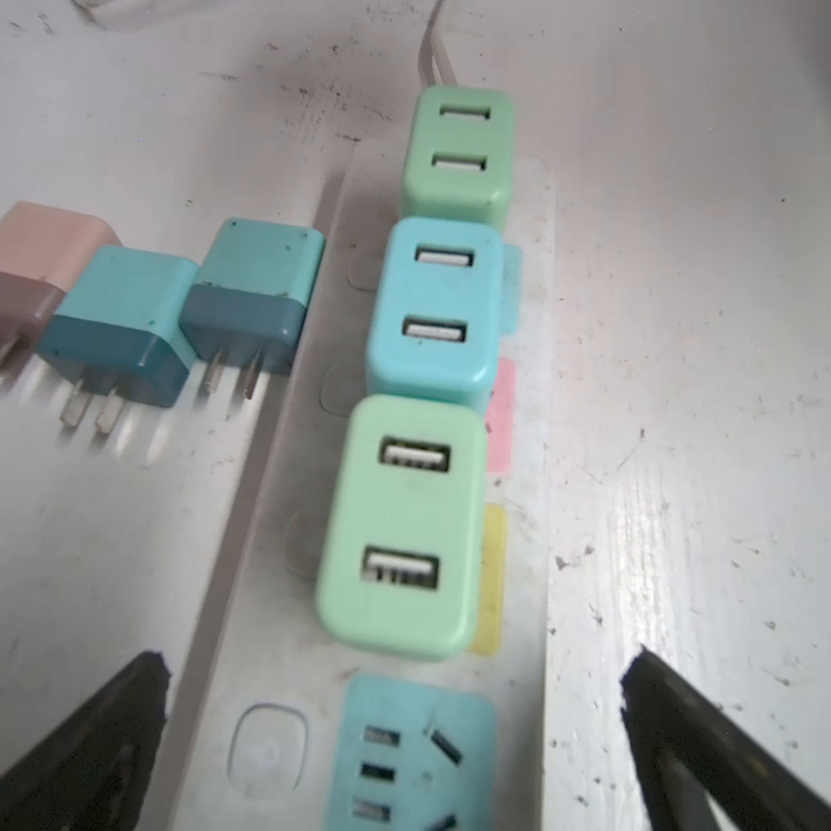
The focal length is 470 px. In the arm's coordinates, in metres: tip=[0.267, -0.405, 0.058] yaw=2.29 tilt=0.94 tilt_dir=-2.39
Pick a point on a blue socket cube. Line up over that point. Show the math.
Blue socket cube: pixel (434, 336)
Where the gripper would land: (391, 673)
Gap right in the picture ≈ 0.010 m
Gap up in the picture ≈ 0.056 m
Picture right, in the arm's axes = (cos(yaw), sin(yaw)) = (cos(2.29), sin(2.29)) = (-0.659, 0.752)
Picture up, in the arm's axes = (-sin(yaw), cos(yaw)) = (-0.752, -0.659)
Move = gap right × picture right + gap up × picture up = 0.010 × (-0.659, 0.752) + 0.056 × (-0.752, -0.659) = (-0.049, -0.029) m
Target = tip + move = (0.267, -0.405) + (-0.049, -0.029) = (0.218, -0.434) m
Distance to move = √((-0.049)² + (-0.029)²) = 0.057 m
Lined up to begin with (within 0.02 m)? 0.057 ≥ 0.02, so no
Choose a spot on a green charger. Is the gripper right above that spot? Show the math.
Green charger: pixel (402, 552)
Where the gripper would land: (391, 673)
Gap right in the picture ≈ 0.003 m
Gap up in the picture ≈ 0.017 m
Picture right, in the arm's axes = (cos(yaw), sin(yaw)) = (cos(2.29), sin(2.29)) = (-0.659, 0.752)
Picture up, in the arm's axes = (-sin(yaw), cos(yaw)) = (-0.752, -0.659)
Move = gap right × picture right + gap up × picture up = 0.003 × (-0.659, 0.752) + 0.017 × (-0.752, -0.659) = (-0.015, -0.009) m
Target = tip + move = (0.267, -0.405) + (-0.015, -0.009) = (0.252, -0.414) m
Distance to move = √((-0.015)² + (-0.009)²) = 0.017 m
Lined up (within 0.02 m)? 0.017 < 0.02, so yes
